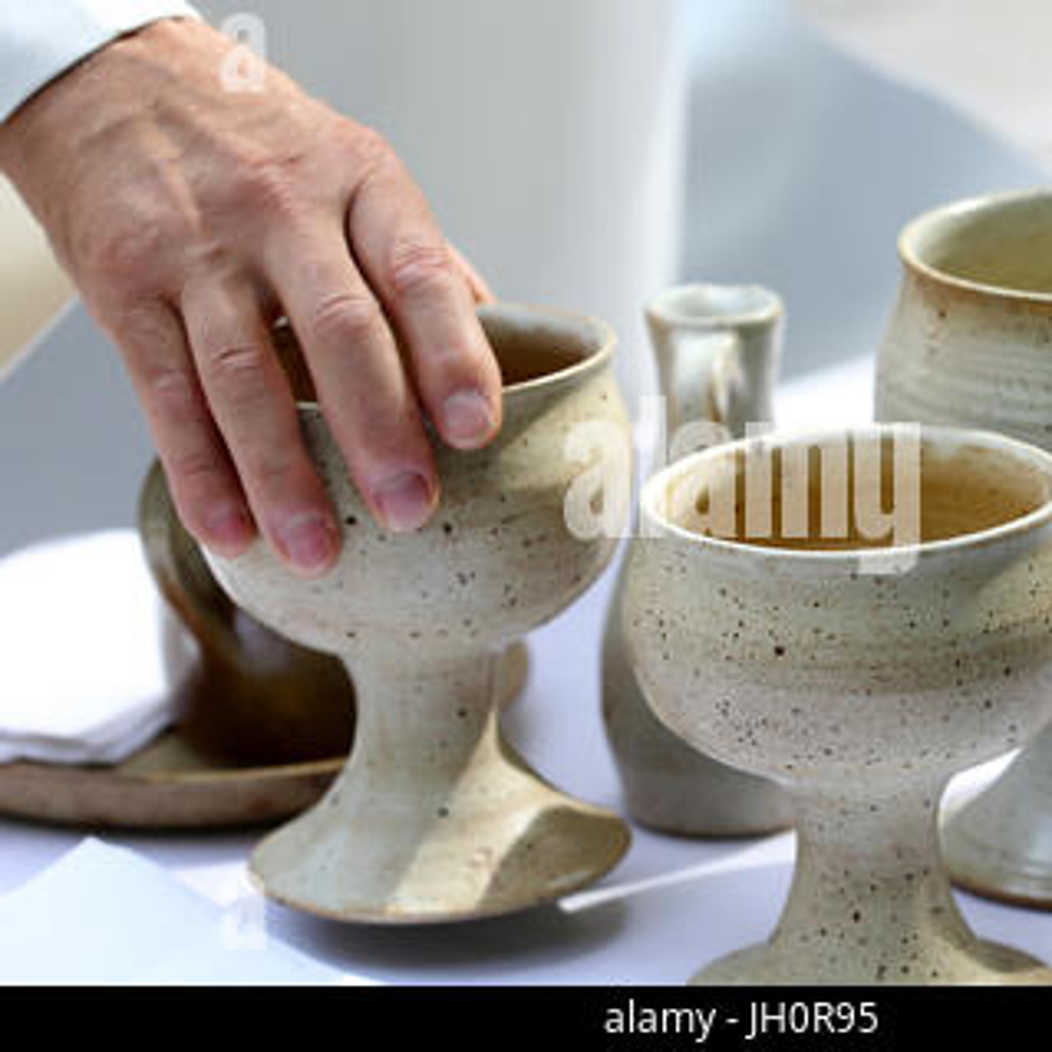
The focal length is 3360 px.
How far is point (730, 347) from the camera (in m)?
0.930
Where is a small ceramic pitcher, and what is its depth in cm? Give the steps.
Position in the image: (697, 417)
Opposite edges: (671, 832), (717, 285)
Size in pixels = √((717 − 671)² + (832 − 285)²) = 549 px
Physical size ≈ 15.5 cm
Depth = focal length × physical size ÷ size in pixels = 3360 × 15.5 ÷ 549 = 94.9 cm
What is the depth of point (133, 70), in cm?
91.9
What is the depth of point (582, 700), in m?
1.055
